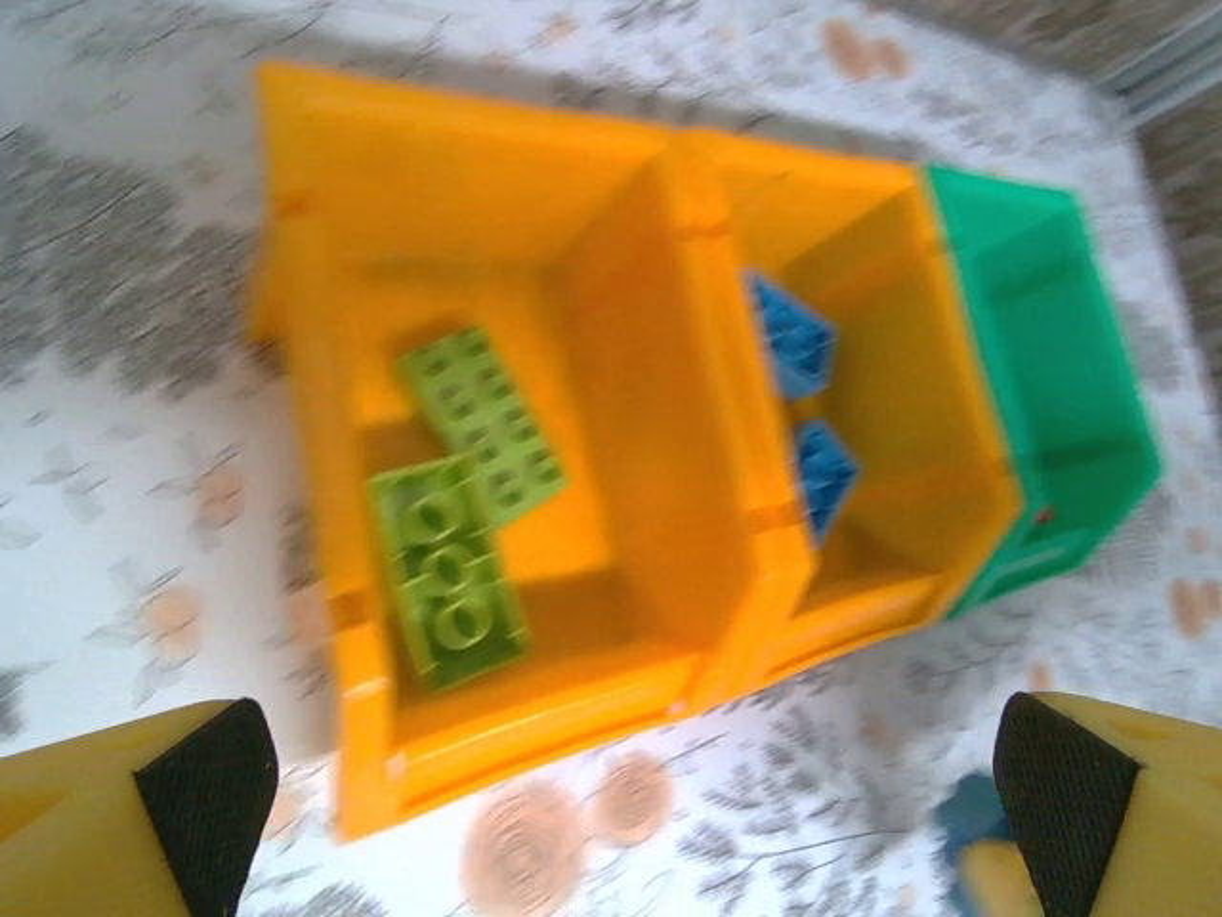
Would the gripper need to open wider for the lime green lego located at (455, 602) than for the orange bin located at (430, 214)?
no
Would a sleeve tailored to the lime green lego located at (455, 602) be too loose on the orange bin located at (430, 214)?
no
